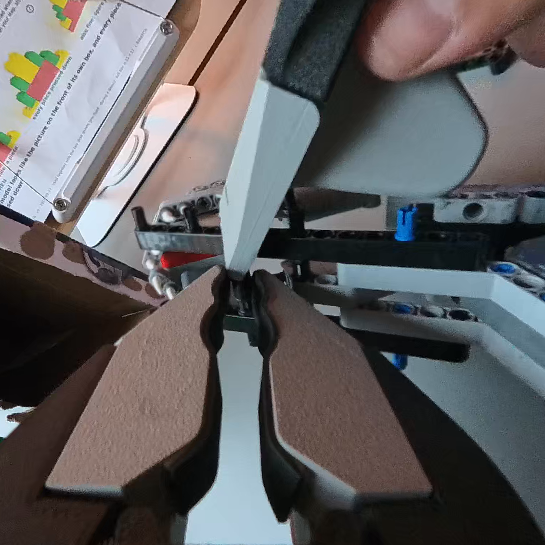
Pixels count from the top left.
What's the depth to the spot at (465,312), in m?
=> Around 0.113 m.
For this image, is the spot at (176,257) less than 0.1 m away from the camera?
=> No.
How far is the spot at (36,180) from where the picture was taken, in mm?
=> Somewhere near 355 mm.
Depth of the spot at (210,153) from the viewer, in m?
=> The spot at (210,153) sits about 0.379 m away.
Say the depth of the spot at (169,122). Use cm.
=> 46.6 cm from the camera.
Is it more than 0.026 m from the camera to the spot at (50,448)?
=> Yes.
